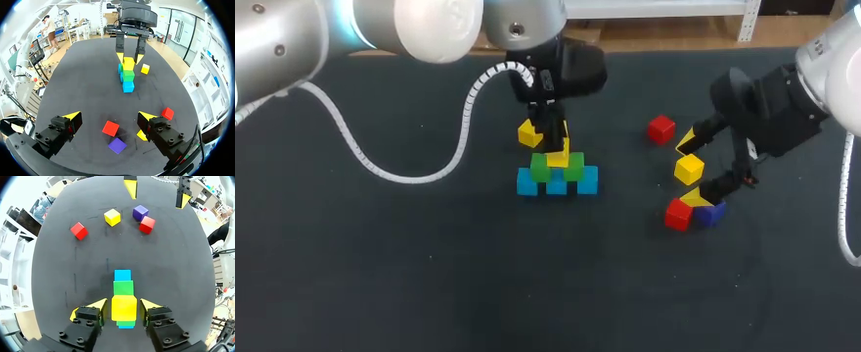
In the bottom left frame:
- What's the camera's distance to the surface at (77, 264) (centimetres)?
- around 20.5 centimetres
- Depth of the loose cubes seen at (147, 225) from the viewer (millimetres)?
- around 186 millimetres
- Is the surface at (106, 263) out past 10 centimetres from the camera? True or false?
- true
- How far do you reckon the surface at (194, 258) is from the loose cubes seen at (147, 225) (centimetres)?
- around 17.8 centimetres
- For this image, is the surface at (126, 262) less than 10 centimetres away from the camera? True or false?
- false
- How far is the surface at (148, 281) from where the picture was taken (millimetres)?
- around 188 millimetres
